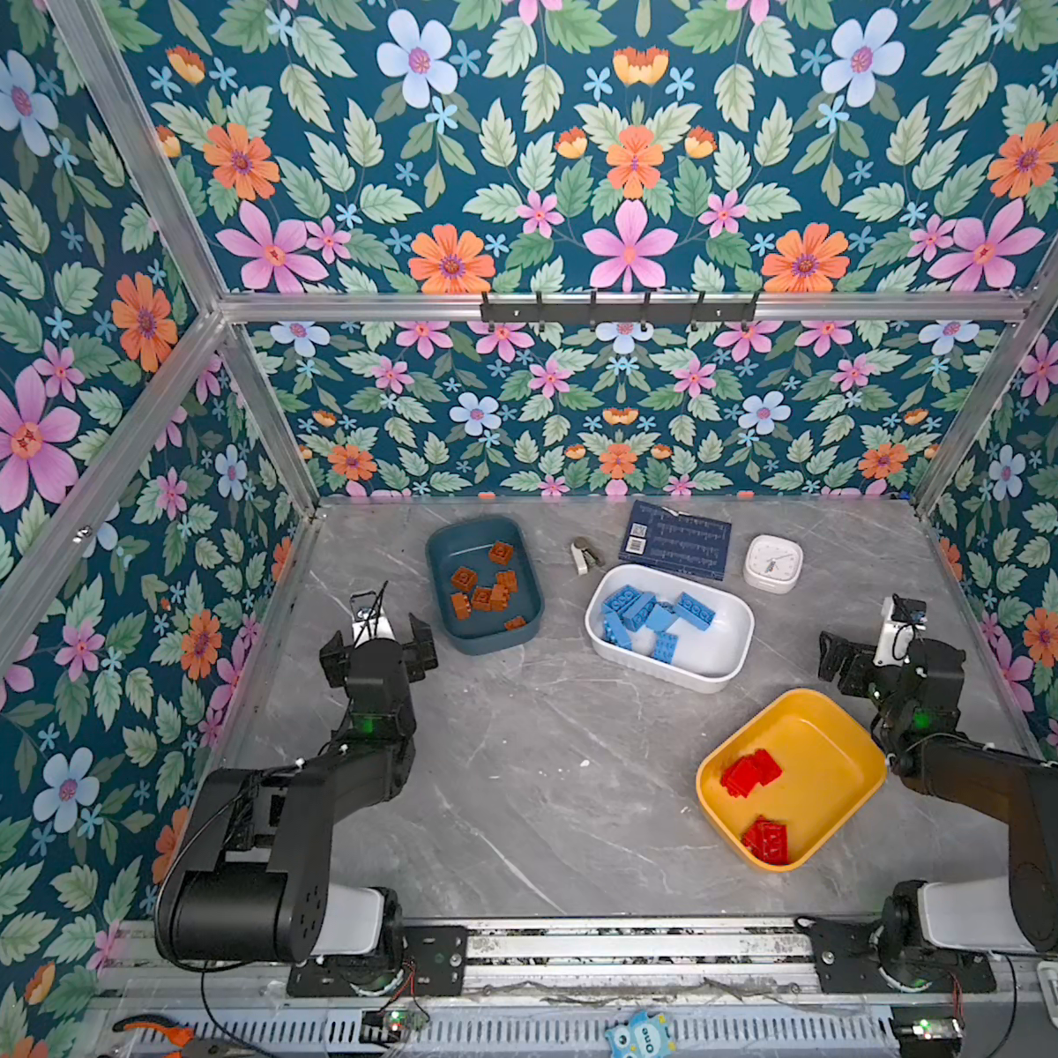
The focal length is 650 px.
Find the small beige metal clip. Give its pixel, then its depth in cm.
(582, 549), 112.2 cm
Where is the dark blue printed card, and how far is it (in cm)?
(660, 536), 115.1 cm
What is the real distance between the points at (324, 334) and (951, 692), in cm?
98.2
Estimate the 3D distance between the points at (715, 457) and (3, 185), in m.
1.00
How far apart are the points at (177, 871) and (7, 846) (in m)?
0.36
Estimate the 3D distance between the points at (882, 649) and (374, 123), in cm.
89.7
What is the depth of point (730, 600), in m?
1.01
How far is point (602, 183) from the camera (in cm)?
82.8
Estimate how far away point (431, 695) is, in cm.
96.9
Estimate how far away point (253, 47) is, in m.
0.72
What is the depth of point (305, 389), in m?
1.07
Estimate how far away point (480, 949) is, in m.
0.76
